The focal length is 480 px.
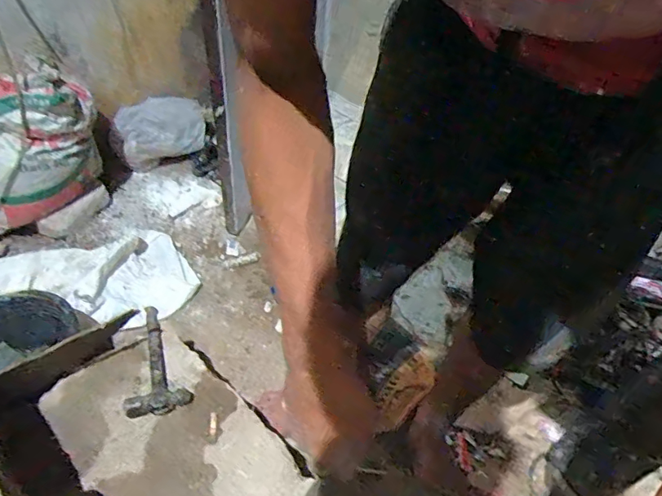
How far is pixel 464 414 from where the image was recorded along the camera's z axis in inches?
40.49

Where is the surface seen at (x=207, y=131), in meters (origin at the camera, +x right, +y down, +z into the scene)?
(-0.393, -0.370, 1.496)

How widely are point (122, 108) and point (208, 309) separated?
2.350ft

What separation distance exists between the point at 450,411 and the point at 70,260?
1002 millimetres

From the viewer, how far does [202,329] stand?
3.697 feet

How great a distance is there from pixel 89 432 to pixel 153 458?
0.355ft

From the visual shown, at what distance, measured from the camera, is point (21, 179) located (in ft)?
3.740

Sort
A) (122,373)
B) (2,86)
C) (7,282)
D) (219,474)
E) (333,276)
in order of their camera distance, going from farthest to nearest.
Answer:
1. (7,282)
2. (2,86)
3. (122,373)
4. (219,474)
5. (333,276)

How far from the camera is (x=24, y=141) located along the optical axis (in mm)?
1096

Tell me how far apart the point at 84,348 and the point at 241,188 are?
57.9cm

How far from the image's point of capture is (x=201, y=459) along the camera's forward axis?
681mm

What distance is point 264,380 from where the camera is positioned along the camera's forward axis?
1.043 metres

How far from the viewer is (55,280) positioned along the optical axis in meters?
1.157

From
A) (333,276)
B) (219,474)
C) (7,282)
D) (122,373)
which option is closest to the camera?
(333,276)

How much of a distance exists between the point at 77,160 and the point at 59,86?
19.7 centimetres

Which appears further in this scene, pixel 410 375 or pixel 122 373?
pixel 410 375

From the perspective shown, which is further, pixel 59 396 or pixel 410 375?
pixel 410 375

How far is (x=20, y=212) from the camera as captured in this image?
1223mm

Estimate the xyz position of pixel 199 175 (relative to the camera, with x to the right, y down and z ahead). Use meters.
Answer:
(-0.417, -0.229, 1.488)

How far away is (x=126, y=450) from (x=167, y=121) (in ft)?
3.480

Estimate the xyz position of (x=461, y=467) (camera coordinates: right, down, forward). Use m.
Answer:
(0.258, 0.438, 0.980)

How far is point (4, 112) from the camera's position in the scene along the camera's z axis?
3.388 feet

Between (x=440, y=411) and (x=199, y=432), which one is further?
(x=440, y=411)
